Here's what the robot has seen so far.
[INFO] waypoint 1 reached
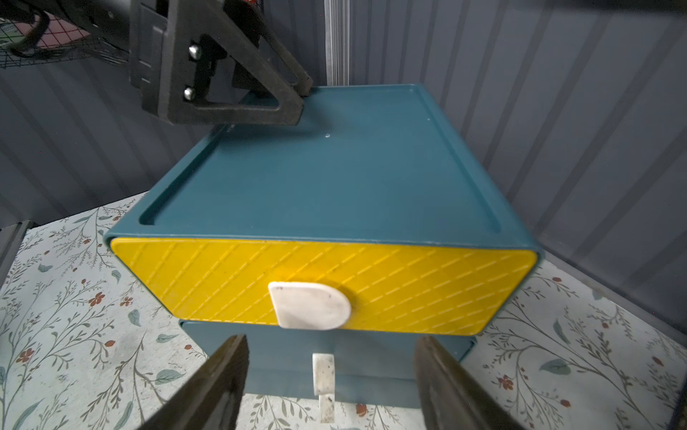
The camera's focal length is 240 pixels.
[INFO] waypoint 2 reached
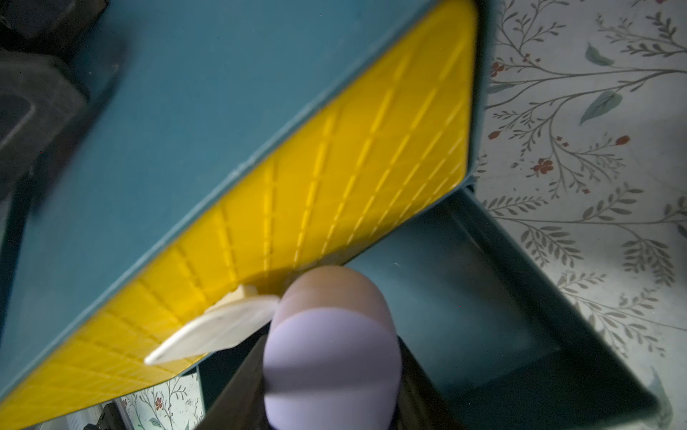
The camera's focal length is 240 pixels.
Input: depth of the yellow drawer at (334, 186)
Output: Estimated at 56mm.
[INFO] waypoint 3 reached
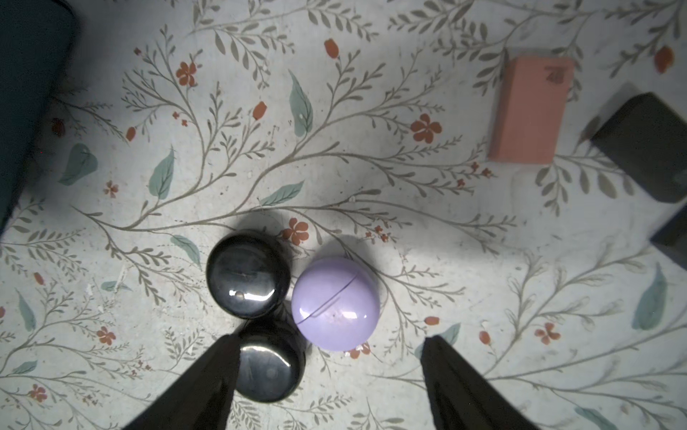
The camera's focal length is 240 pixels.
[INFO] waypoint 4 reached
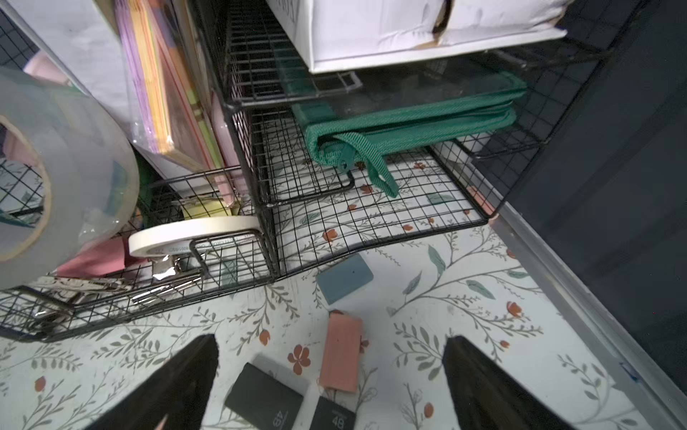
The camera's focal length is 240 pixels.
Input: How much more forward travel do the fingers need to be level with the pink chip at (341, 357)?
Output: 43mm ahead.
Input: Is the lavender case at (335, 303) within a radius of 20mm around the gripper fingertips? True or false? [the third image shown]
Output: False
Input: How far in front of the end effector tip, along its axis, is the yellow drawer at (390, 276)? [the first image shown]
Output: 23mm forward.
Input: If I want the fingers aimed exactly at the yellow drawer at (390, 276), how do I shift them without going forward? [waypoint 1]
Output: Approximately 25mm right and 14mm up.
